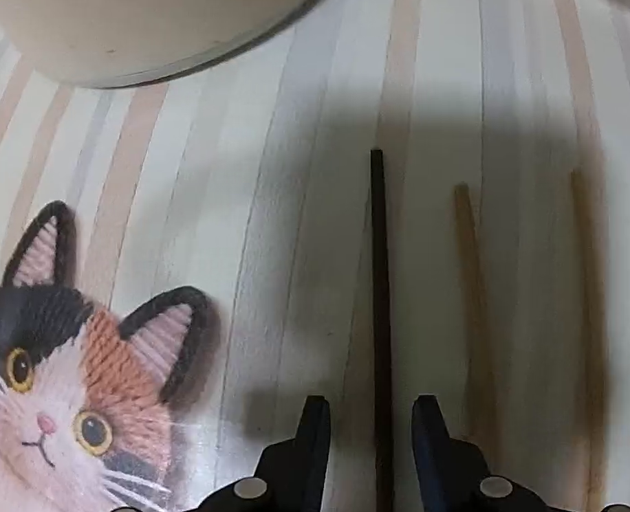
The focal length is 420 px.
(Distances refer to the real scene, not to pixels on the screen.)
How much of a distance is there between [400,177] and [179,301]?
0.09 metres

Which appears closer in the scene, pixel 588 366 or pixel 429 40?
pixel 588 366

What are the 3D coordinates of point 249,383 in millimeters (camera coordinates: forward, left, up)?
(128, 21, -40)

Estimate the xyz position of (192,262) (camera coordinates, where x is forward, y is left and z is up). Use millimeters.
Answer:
(136, 41, -2)

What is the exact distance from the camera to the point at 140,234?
0.454 feet

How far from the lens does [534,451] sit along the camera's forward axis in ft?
0.40

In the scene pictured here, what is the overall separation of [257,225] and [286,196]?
14 mm

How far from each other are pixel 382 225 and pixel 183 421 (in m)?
0.09

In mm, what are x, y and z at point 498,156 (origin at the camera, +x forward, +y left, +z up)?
(146, -68, 39)

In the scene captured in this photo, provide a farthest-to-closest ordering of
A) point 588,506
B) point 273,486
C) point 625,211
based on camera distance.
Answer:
point 625,211
point 588,506
point 273,486

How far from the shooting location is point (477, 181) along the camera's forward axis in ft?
0.47

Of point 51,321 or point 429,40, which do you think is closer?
point 51,321

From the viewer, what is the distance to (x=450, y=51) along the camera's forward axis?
156mm

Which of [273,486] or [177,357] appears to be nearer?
[273,486]

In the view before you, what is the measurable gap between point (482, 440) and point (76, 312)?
147mm

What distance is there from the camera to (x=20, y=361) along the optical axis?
128 millimetres

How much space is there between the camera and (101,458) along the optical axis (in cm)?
12.2

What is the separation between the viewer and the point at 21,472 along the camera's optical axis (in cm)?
11.9

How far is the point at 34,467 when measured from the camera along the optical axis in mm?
120

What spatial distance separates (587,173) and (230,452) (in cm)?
17.2

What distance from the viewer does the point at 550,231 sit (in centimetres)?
14.0

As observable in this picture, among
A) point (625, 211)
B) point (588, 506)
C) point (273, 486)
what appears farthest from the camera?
point (625, 211)

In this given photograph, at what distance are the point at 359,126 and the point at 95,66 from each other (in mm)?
104
